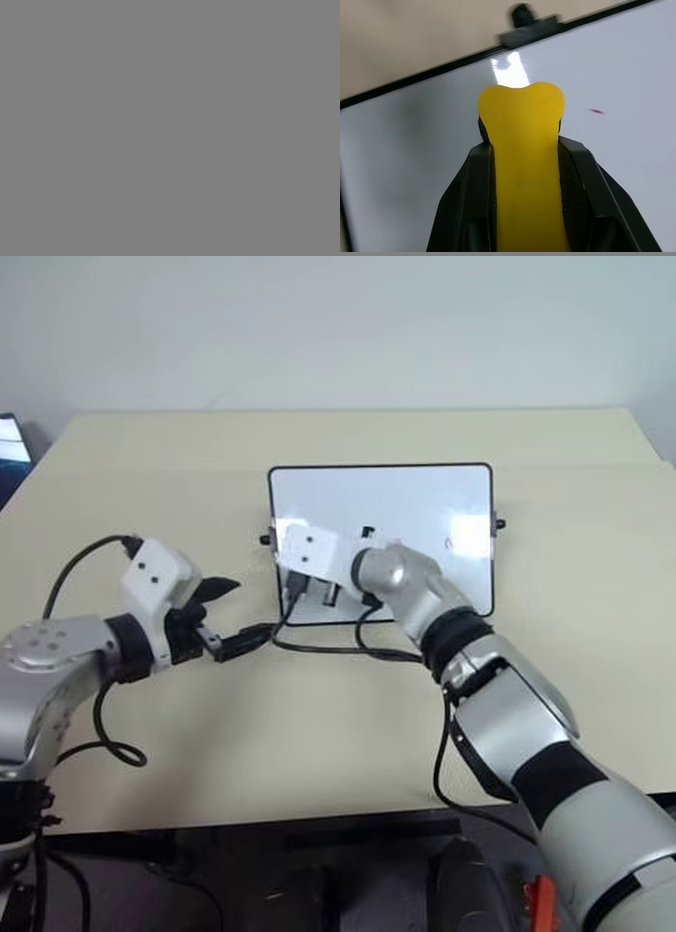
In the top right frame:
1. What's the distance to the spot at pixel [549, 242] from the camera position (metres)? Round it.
0.08
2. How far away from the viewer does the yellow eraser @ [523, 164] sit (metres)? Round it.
0.09
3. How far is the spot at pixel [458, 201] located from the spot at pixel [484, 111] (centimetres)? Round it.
4
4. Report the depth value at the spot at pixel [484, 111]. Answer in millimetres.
98
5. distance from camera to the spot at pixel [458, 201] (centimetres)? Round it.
7
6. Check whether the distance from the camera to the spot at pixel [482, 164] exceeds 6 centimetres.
Yes
